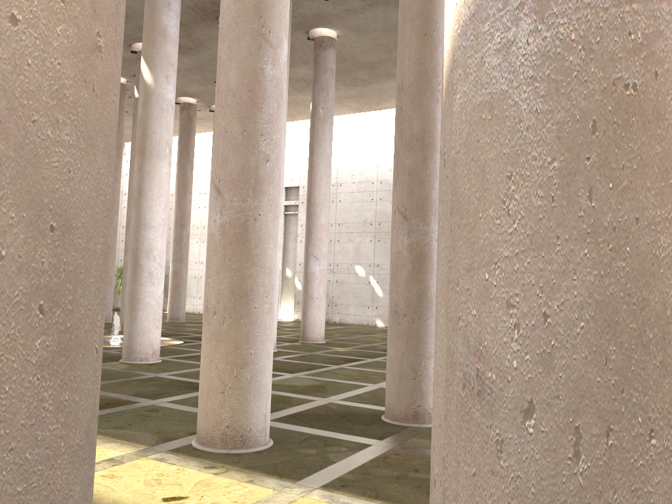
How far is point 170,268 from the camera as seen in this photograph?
27064 mm

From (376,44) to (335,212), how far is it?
37.5 feet

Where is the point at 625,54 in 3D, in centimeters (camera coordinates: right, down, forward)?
(77, -52, 154)

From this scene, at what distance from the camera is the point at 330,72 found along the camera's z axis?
1963 cm

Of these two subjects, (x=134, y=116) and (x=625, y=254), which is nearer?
(x=625, y=254)

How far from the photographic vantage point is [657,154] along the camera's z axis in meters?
1.54

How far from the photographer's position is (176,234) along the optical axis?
27027 millimetres

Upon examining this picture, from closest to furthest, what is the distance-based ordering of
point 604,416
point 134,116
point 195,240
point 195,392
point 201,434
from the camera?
point 604,416
point 201,434
point 195,392
point 134,116
point 195,240

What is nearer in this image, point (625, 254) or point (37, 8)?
point (625, 254)

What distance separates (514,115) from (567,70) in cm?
17

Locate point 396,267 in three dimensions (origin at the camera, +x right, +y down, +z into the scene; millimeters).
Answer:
(820, 211, 7951)

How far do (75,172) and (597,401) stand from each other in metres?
1.72

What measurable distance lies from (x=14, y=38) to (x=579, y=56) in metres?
1.66

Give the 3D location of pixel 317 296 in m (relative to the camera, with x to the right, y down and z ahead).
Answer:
(-0.61, 1.45, 19.08)

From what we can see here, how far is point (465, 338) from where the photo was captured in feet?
5.55

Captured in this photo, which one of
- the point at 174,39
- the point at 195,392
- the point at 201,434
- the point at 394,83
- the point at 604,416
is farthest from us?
the point at 394,83

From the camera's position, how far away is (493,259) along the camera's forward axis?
1.63 meters

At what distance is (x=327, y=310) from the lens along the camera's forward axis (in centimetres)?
3047

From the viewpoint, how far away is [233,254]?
20.4 feet

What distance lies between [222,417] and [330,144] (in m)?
14.5

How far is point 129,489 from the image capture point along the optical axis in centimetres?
488

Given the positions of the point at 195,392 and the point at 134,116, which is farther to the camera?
the point at 134,116

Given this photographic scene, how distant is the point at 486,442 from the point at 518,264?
0.50 m
